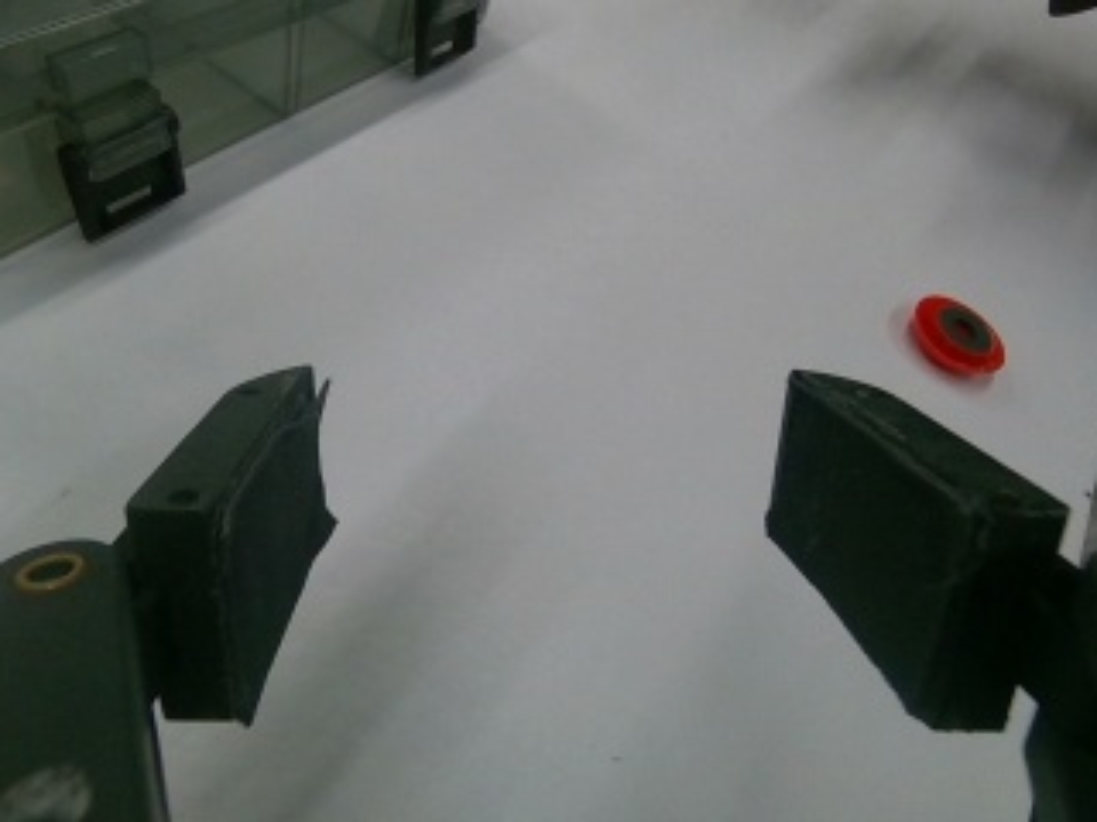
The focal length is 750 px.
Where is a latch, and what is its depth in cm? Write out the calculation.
Location: (121, 169)
Edge pixels: (86, 46), (142, 215)
Apparent size = sqrt((142 - 86)^2 + (215 - 46)^2) = 178 px
Actual size ≈ 3.8 cm
Distance = focal length * actual size / apparent size = 750 * 3.8 / 178 = 16.0 cm
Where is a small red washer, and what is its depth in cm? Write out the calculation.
Location: (954, 333)
Edge pixels: (921, 302), (991, 372)
Apparent size = sqrt((991 - 921)^2 + (372 - 302)^2) = 99 px
Actual size ≈ 2.8 cm
Distance = focal length * actual size / apparent size = 750 * 2.8 / 99 = 21.2 cm
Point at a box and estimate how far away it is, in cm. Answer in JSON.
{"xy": [22, 111], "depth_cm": 14.4}
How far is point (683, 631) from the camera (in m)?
0.156
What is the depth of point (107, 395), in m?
0.155
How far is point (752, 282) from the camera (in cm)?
22.3
